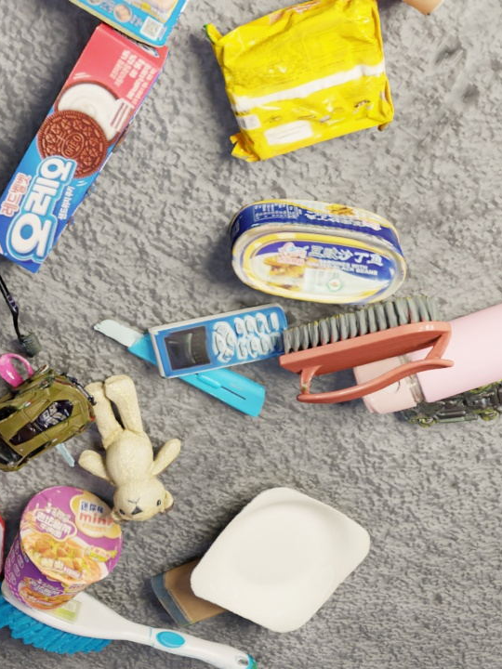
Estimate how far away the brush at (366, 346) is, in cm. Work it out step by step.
Edge pixels: (287, 369), (449, 324)
Real size across the line of sight ≈ 14.4 cm
Size in the image = √((449 − 287)² + (369 − 324)²) = 168 px
Focal length ≈ 850 px
Distance = focal length × real size ÷ size in the image = 850 × 14.4 ÷ 168 = 72.9 cm
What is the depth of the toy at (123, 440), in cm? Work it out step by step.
Edge pixels: (85, 386), (168, 510)
Real size across the line of sight ≈ 14.7 cm
Size in the image = √((168 − 85)² + (510 − 386)²) = 149 px
Distance = focal length × real size ÷ size in the image = 850 × 14.7 ÷ 149 = 83.9 cm
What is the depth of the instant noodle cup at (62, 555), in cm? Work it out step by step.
Edge pixels: (56, 486), (56, 607)
Real size across the line of sight ≈ 12.8 cm
Size in the image = 607 − 486 = 121 px
Distance = focal length × real size ÷ size in the image = 850 × 12.8 ÷ 121 = 89.9 cm
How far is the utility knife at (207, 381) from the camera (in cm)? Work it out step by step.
Edge pixels: (99, 321), (263, 405)
Real size across the line of sight ≈ 17.5 cm
Size in the image = √((263 − 99)² + (405 − 321)²) = 184 px
Distance = focal length × real size ÷ size in the image = 850 × 17.5 ÷ 184 = 80.8 cm
